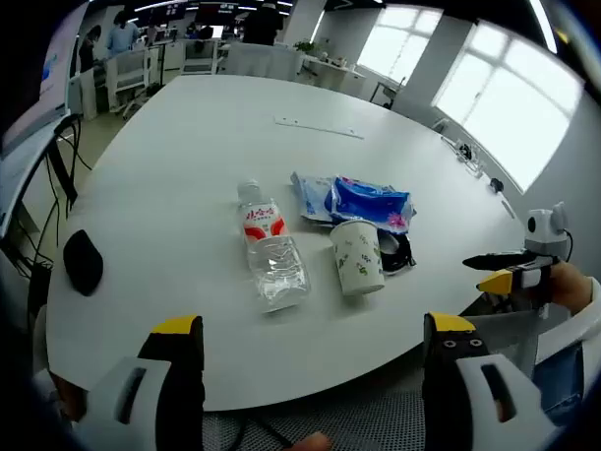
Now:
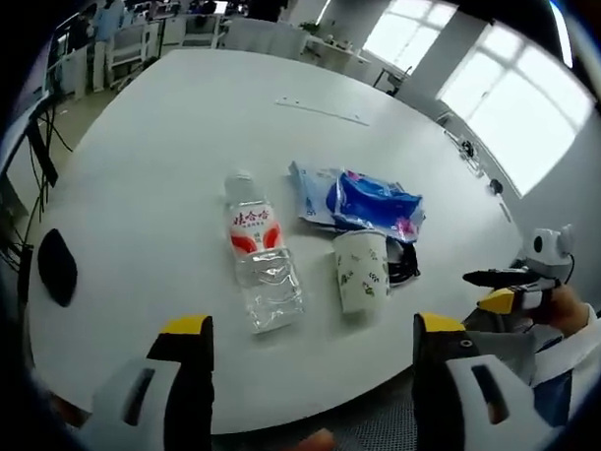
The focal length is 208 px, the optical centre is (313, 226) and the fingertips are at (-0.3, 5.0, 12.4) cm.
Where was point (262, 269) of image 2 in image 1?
[271, 256]
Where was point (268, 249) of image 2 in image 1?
[275, 236]
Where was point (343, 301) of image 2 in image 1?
[342, 284]
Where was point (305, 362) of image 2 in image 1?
[310, 340]
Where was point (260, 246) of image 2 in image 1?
[268, 234]
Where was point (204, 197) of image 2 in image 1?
[215, 203]
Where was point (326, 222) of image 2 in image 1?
[324, 219]
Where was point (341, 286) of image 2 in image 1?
[340, 270]
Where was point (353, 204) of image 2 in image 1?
[348, 203]
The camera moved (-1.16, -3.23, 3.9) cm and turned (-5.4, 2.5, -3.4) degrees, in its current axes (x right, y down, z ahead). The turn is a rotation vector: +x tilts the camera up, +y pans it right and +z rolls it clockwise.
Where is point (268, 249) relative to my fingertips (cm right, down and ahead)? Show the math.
Same point in image 1: (275, 236)
Lens distortion: small
Corrected for the turn = (275, 236) rotated by (5.4, -2.5, 3.4) degrees = (266, 214)
Shift in y = 214 − 249 = -35 px
Pixels from centre = 214 − 226 = -12 px
Depth = (focal length × move down − pixels from centre × move ahead) ÷ shift = (208 × (-3.23) − (-12) × 3.9) ÷ (-35) = (-671.84 − (-46.8)) ÷ (-35) = -625.04 ÷ (-35) = 17.9 cm
Right of the camera ≈ -4.0 cm
Down from the camera ≈ 2.1 cm
Offset = (right, down, depth) − fingertips = (-4.0, 2.1, 17.9) − (-0.3, 5.0, 12.4) = (-3.7, -2.9, 5.5) cm
Would the fingertips close on that exact spot? no
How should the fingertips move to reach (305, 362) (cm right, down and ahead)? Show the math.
Same point in image 1: (310, 340)
Lens distortion: too large to triangulate
Estimated depth ≈ 17.9 cm
Right of the camera ≈ -0.8 cm
Down from the camera ≈ 14.0 cm
Offset = (right, down, depth) − fingertips = (-0.8, 14.0, 17.9) − (-0.3, 5.0, 12.4) = (-0.5, 9.0, 5.5) cm
Would the fingertips close on that exact spot? no
